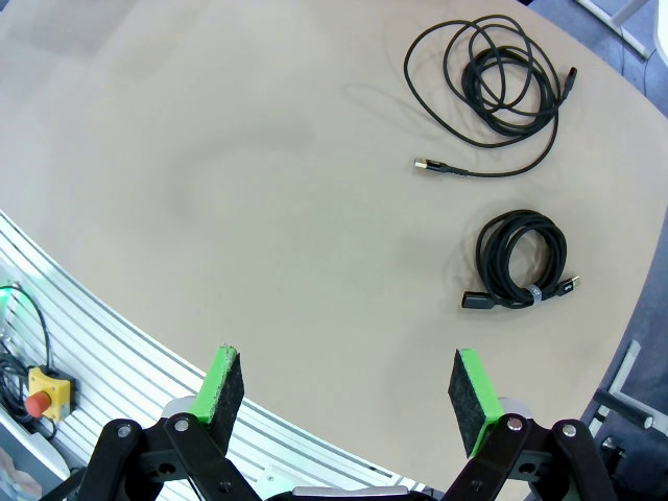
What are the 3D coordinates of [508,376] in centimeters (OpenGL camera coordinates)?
(19.3, -13.0, -37.7)

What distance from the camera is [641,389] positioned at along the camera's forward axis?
4.050ft

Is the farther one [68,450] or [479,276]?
[68,450]

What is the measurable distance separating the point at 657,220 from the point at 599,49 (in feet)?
5.003

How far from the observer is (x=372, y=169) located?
38.4 cm

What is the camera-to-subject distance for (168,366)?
1.746 feet

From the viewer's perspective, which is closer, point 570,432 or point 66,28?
point 570,432

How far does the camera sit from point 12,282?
0.547m

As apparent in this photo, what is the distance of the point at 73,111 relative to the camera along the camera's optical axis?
0.396 metres

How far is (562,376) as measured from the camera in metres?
0.375

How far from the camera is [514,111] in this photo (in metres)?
0.355

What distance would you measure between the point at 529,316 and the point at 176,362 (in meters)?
0.493

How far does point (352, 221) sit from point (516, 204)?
182mm

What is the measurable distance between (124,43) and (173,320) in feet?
1.233

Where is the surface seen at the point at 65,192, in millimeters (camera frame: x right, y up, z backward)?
(-349, 86, -395)

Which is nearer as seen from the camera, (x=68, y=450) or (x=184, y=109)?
(x=184, y=109)

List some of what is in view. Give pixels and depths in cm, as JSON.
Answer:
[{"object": "tightly wound coil", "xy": [521, 261], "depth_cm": 37.8}]

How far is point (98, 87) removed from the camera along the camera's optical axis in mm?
395
